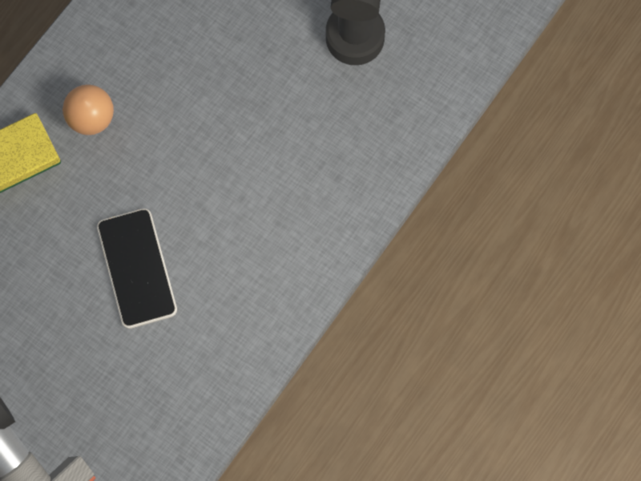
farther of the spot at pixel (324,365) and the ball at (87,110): spot at pixel (324,365)
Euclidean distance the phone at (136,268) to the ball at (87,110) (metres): 0.22
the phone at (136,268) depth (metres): 1.92
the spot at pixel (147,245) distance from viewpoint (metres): 1.93
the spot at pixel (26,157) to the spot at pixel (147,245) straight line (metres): 0.20
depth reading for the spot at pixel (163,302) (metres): 1.91
